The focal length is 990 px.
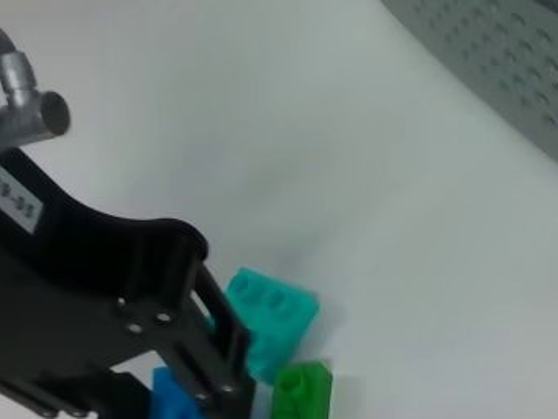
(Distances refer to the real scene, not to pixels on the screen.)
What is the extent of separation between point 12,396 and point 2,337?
0.04 meters

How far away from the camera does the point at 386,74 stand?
37.4 centimetres

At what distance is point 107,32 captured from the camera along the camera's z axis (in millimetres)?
470

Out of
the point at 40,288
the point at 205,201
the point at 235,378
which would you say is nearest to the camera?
the point at 40,288

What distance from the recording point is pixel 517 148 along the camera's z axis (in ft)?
1.07

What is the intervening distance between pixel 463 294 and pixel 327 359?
4.8 centimetres

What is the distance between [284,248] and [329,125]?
0.178ft

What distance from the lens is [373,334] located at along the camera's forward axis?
0.31 meters

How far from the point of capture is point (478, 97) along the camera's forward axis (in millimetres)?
346

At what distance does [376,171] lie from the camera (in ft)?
1.15

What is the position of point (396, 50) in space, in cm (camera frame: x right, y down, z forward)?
(4.5, -6.1, 37.9)

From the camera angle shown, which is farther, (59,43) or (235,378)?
(59,43)

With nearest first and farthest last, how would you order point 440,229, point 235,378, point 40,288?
point 40,288 < point 235,378 < point 440,229

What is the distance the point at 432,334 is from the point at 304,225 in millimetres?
69

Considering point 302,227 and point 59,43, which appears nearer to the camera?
point 302,227

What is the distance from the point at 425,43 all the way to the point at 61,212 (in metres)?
0.17

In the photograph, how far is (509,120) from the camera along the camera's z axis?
1.058 feet

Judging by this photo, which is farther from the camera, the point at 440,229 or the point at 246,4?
the point at 246,4

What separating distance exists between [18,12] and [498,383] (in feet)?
1.11

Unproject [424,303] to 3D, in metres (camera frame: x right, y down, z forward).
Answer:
(0.046, 0.029, 0.311)

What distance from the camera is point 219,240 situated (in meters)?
0.36

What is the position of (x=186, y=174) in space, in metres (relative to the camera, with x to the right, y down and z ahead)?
(-0.036, -0.014, 0.392)

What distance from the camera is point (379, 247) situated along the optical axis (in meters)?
0.33
